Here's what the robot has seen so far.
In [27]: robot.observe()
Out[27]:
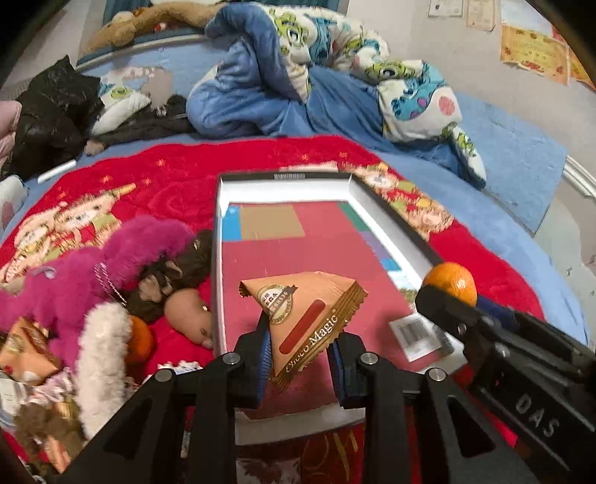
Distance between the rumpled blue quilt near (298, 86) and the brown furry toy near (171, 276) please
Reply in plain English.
It comes to 74.1 cm.
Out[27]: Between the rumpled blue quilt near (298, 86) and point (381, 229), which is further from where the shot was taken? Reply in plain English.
That's the rumpled blue quilt near (298, 86).
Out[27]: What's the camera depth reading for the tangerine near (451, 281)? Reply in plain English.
Estimated at 10.5 cm.
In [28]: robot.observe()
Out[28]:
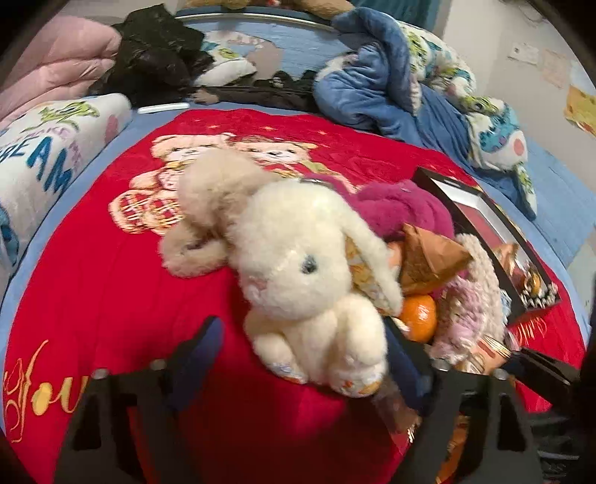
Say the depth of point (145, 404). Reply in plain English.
Close to 4.7 cm.
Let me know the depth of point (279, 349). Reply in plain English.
Point (279, 349) sits about 10.2 cm away.
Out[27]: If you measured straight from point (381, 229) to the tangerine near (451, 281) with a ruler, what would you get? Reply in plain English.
Somewhere around 18.6 cm.
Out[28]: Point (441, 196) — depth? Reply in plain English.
Approximately 29.3 cm.
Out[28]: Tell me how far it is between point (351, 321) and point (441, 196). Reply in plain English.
approx 31.1 cm
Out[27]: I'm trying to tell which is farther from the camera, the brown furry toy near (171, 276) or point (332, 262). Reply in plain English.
Probably point (332, 262).
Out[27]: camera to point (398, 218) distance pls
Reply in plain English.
Depth: 25.8 cm.
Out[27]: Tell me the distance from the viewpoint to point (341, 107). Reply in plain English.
Roughly 68.3 cm.
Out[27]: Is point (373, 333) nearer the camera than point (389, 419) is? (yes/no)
no
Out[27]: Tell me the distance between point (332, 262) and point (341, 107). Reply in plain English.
~71.4 cm
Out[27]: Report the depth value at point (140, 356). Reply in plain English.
That's 12.1 cm.
